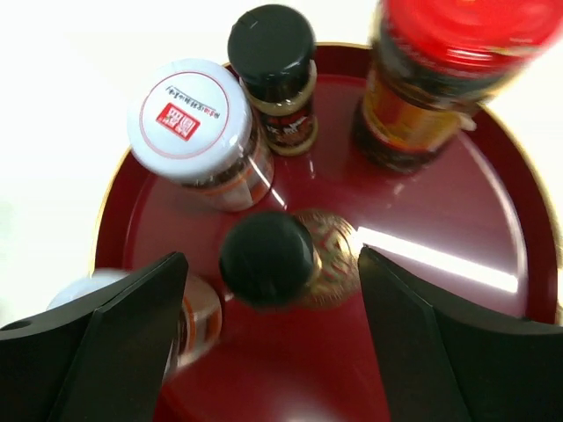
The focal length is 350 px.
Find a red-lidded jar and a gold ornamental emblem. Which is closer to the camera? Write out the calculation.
Red-lidded jar: at (446, 54), depth ≈ 11.6 cm
Gold ornamental emblem: at (335, 281), depth ≈ 23.7 cm
Comparison: 11.6 < 23.7
Answer: red-lidded jar
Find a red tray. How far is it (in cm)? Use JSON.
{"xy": [464, 221], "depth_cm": 23.5}
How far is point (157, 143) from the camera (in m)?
0.164
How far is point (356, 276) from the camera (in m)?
0.237
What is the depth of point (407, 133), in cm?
18.0
